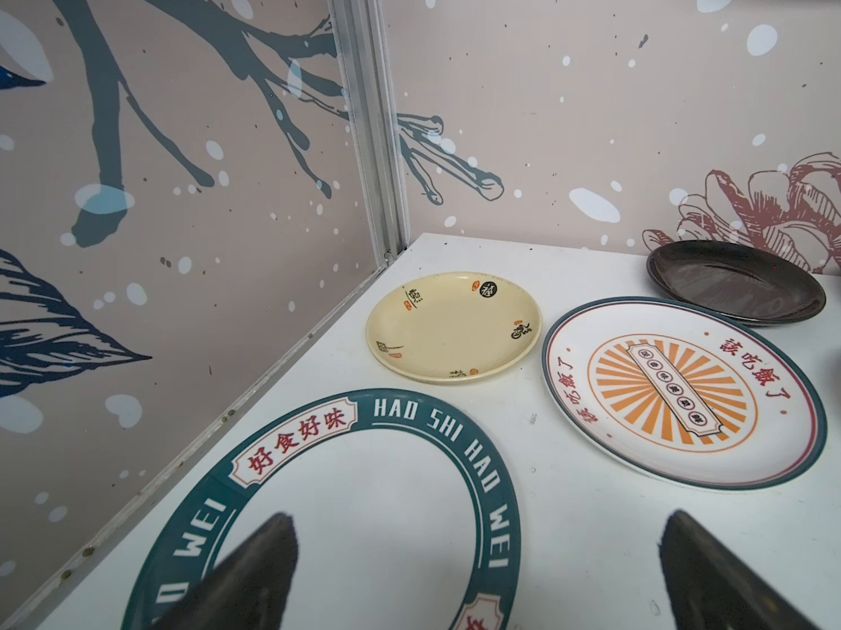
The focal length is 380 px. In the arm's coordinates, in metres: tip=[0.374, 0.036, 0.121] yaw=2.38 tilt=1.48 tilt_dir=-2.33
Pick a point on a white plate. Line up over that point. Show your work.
White plate: pixel (675, 387)
Going straight down, the gripper lands: below the picture
Gap right in the picture ≈ 0.146 m
Gap up in the picture ≈ 0.153 m
Picture right, in the arm's axes = (cos(yaw), sin(yaw)) = (cos(2.38), sin(2.38)) = (-0.724, 0.690)
Picture up, in the arm's axes = (-sin(yaw), cos(yaw)) = (-0.690, -0.724)
Move = gap right × picture right + gap up × picture up = 0.146 × (-0.724, 0.690) + 0.153 × (-0.690, -0.724) = (-0.211, -0.010) m
Goal = tip + move = (0.374, 0.036) + (-0.211, -0.010) = (0.163, 0.026) m
Distance to move = √((-0.211)² + (-0.010)²) = 0.211 m
Lined up already (within 0.02 m)? 0.211 ≥ 0.02, so no
